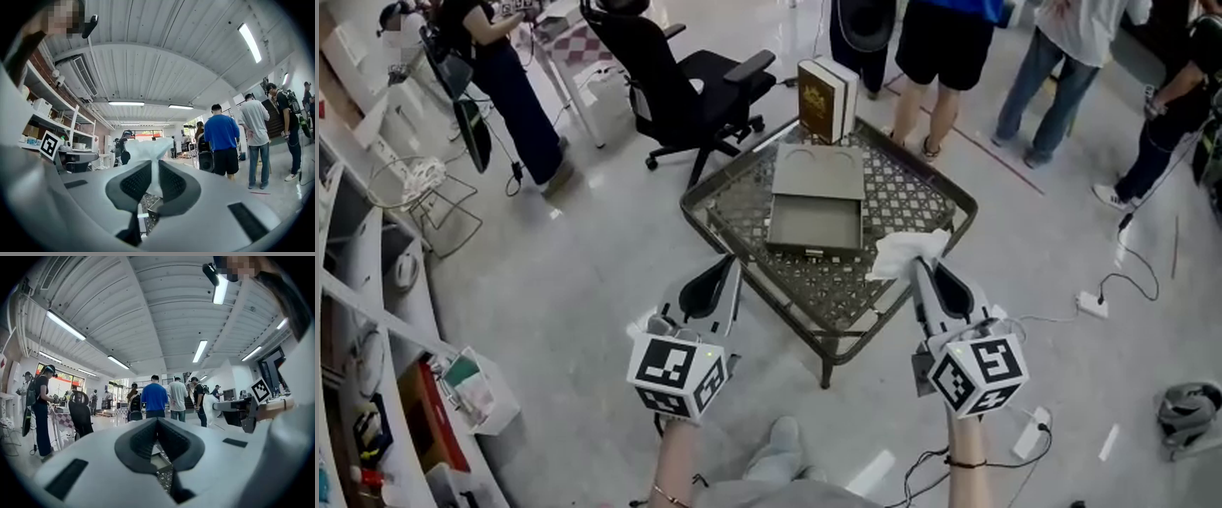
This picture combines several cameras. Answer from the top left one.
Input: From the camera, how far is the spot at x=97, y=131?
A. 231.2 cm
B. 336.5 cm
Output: B
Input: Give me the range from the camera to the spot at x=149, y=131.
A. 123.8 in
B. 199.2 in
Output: B
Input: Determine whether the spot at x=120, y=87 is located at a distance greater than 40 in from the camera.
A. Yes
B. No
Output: A
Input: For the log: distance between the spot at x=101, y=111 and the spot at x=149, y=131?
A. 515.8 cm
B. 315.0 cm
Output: B
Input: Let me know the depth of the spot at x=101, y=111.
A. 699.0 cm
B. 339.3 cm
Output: B
